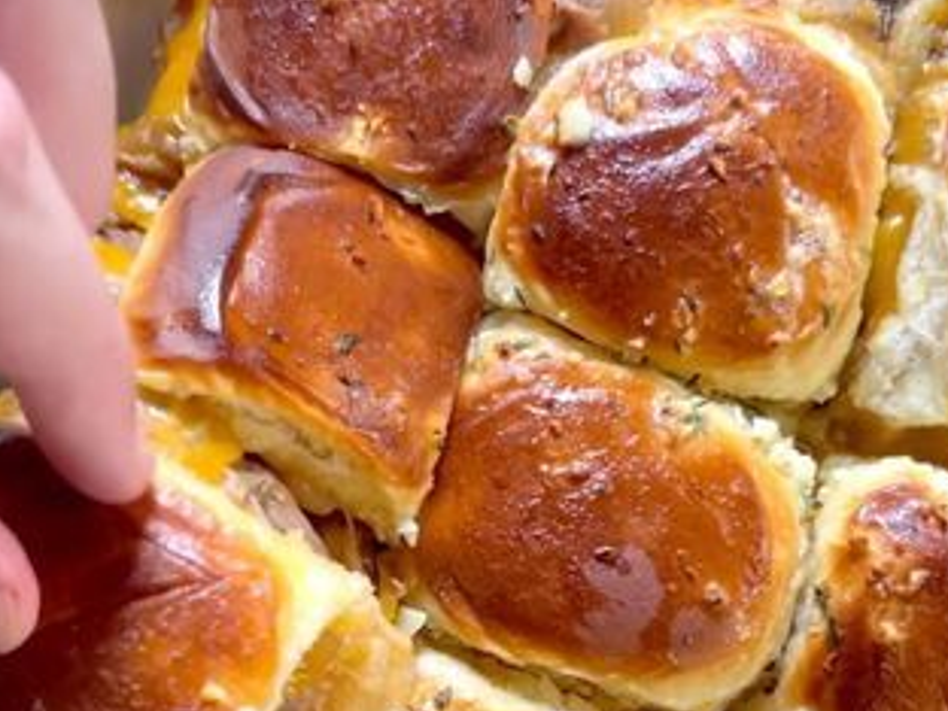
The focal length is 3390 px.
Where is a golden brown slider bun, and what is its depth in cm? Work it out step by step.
Location: (609, 524)
Endpoints: (451, 426), (785, 633)
Span in the image = √((785 − 451)² + (633 − 426)²) = 393 px
True span ≈ 6.5 cm
Distance = focal length × true span / span in the image = 3390 × 6.5 / 393 = 56.1 cm
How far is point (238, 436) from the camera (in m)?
0.557
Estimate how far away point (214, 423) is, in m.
0.555
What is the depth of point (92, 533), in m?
0.529
